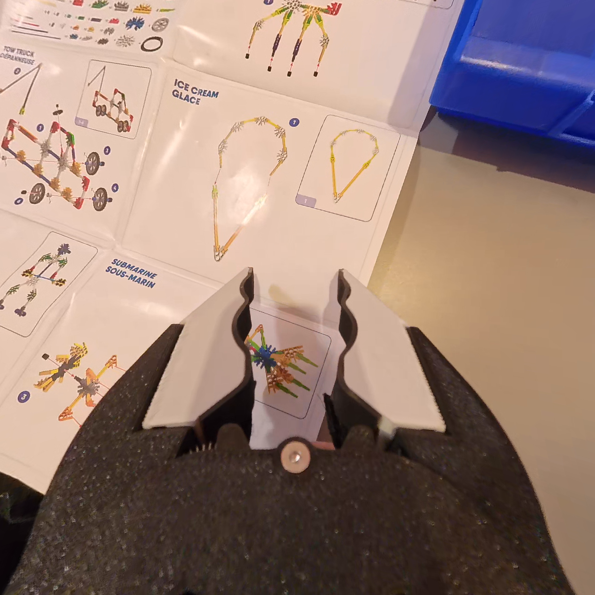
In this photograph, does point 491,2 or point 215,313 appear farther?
point 491,2

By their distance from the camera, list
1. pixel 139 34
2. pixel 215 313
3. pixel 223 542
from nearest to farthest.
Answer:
1. pixel 223 542
2. pixel 215 313
3. pixel 139 34

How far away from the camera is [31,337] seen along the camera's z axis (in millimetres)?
170

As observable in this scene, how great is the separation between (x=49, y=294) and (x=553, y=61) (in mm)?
314

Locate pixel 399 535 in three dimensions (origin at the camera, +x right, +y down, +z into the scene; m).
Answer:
(0.017, 0.040, 0.041)

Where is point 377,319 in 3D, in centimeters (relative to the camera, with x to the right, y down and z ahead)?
(3.1, 0.9, 9.6)

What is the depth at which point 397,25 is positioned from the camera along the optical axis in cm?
17.0

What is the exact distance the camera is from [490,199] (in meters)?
0.157

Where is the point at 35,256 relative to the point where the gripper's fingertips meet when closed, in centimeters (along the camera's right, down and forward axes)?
(-19.9, -1.6, 3.6)

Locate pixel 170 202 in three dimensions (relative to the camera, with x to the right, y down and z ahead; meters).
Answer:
(-0.093, -0.070, 0.183)

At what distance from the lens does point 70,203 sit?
0.645 ft

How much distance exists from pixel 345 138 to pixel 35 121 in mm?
255

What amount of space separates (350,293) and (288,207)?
0.296 feet

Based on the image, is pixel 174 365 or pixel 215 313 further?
pixel 215 313

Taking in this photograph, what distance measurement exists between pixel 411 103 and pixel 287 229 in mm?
118

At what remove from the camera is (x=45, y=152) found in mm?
204

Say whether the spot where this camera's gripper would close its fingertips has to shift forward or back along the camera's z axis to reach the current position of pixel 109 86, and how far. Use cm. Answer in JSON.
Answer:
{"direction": "forward", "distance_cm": 4.5}

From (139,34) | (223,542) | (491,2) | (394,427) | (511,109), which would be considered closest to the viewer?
(223,542)

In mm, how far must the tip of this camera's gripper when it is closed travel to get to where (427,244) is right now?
86

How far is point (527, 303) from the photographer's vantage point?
15.1 cm

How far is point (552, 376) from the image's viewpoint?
5.76 inches

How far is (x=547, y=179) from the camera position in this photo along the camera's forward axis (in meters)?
0.153

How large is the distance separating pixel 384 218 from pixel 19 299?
26.3cm

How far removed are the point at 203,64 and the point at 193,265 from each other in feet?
0.496

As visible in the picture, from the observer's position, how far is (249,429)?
15.2cm

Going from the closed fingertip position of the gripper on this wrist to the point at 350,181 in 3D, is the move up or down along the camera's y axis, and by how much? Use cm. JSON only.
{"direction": "up", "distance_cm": 6.4}

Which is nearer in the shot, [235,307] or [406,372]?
[406,372]
